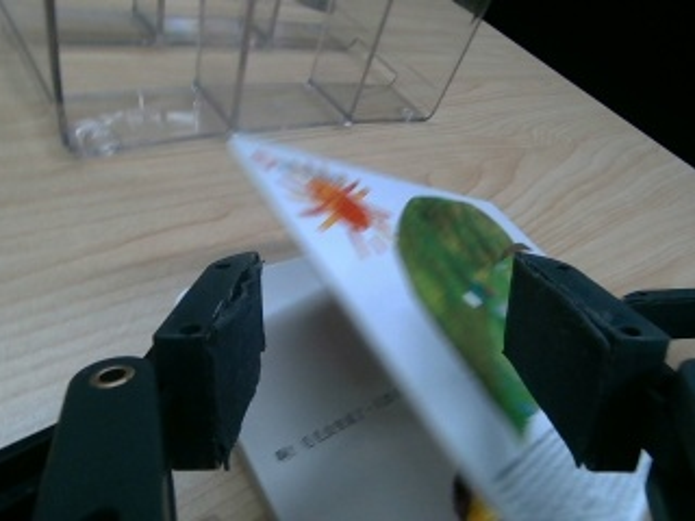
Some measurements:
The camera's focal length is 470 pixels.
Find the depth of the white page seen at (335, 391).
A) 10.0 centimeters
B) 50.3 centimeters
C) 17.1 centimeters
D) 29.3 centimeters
C) 17.1 centimeters
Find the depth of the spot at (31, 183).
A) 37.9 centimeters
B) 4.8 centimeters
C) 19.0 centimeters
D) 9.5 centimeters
C) 19.0 centimeters
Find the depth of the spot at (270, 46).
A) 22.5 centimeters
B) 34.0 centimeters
B) 34.0 centimeters
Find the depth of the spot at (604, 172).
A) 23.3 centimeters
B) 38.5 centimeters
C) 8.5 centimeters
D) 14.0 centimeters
B) 38.5 centimeters
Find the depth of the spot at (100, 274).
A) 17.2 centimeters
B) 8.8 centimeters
A) 17.2 centimeters
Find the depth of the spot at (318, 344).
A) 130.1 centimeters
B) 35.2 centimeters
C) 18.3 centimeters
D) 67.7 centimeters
C) 18.3 centimeters
